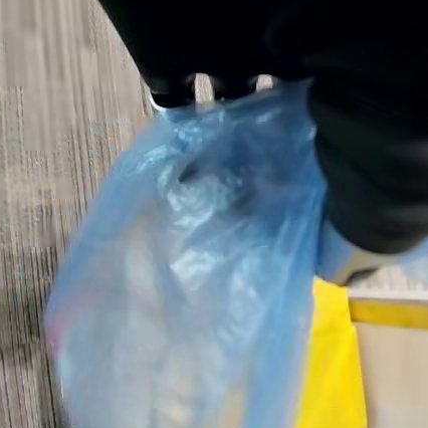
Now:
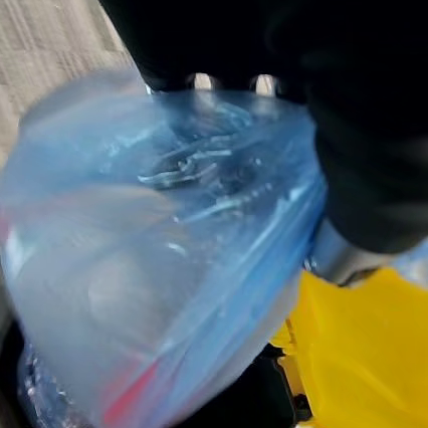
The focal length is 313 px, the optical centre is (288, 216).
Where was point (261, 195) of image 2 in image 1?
moved
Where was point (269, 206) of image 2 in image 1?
moved
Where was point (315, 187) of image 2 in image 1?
moved
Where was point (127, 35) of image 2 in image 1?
on the gripper
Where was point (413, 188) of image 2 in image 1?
on the gripper
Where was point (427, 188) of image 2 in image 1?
on the gripper
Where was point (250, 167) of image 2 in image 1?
moved
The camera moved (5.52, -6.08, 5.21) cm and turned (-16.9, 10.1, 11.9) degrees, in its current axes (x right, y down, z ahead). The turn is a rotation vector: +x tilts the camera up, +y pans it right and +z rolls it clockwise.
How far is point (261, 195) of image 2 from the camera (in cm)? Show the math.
Same point in image 1: it moved, so can't triangulate
Estimated depth ≈ 10.4 cm
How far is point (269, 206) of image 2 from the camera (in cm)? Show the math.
Same point in image 1: it moved, so can't triangulate
Estimated depth ≈ 10.1 cm
